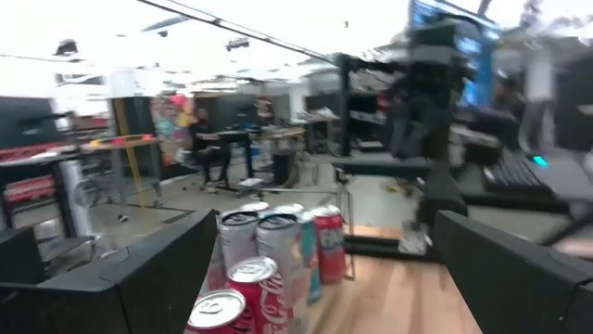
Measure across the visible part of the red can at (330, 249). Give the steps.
Physical span: about 13.0 cm
Edge pixels: (325, 205), (335, 282)
Span in pixels = sqrt((335 - 325)^2 + (282 - 205)^2) = 78 px
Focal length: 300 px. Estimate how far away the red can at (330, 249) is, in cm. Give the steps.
Distance from the camera = focal length * physical span / span in pixels = 300 * 13.0 / 78 = 50.0 cm
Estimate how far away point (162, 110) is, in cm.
531.2
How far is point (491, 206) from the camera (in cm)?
86.2
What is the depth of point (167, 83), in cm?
531.3
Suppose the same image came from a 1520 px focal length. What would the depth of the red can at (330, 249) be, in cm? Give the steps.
Distance from the camera = focal length * physical span / span in pixels = 1520 * 13.0 / 78 = 253.3 cm
